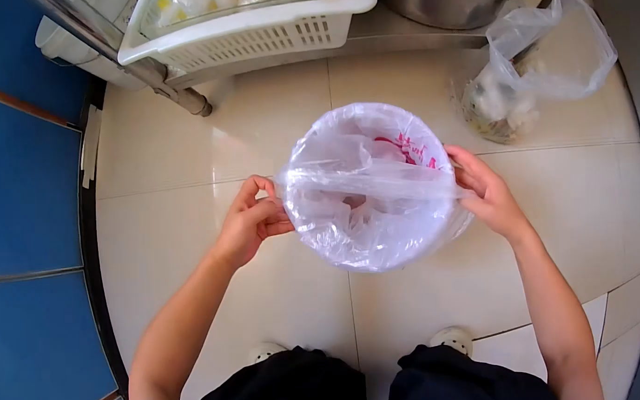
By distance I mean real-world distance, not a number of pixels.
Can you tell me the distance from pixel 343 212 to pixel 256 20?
26.6cm

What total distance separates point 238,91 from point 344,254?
48.1cm

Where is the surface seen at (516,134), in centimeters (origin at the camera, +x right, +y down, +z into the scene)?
(38.5, -12.7, 45.5)

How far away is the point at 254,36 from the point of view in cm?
33.3

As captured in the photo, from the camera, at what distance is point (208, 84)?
59.0 centimetres

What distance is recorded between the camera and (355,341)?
55.0 centimetres

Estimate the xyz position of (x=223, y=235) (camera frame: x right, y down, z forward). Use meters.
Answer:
(-0.121, 0.044, 0.339)

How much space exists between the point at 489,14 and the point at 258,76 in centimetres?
49.1

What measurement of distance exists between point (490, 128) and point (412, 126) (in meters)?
0.230

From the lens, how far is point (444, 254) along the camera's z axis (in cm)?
53.4

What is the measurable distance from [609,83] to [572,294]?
67.6cm

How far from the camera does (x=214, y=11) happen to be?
280mm

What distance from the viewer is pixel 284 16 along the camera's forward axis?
25.5cm

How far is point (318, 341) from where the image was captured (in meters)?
0.572

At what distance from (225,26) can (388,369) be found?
0.639 m

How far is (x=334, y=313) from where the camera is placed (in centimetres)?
61.5

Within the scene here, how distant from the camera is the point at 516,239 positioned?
0.951ft

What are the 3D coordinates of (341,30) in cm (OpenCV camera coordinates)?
(2.4, -22.9, 33.8)
